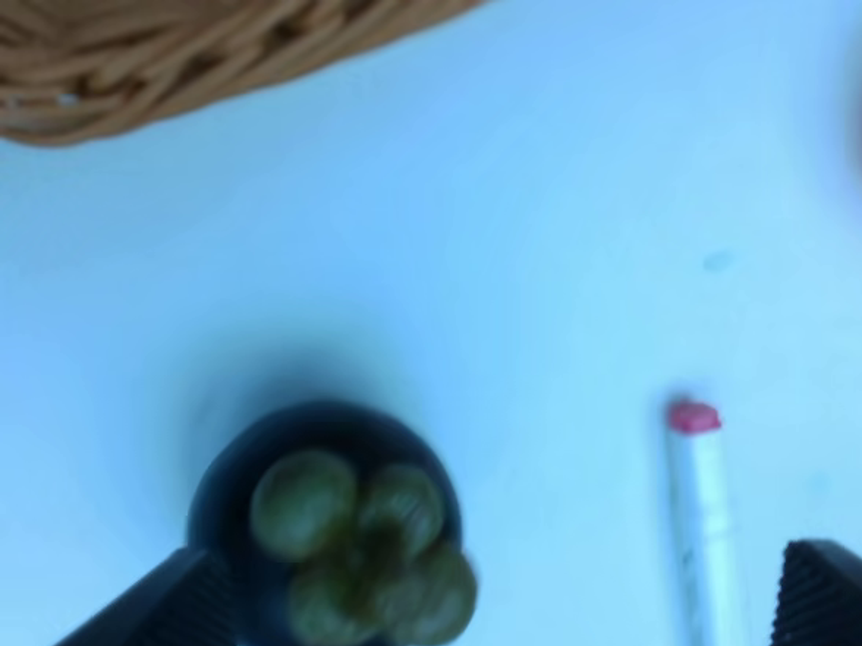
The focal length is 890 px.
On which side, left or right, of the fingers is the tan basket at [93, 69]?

My answer: left.

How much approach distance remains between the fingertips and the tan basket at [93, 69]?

Approximately 9.9 centimetres.

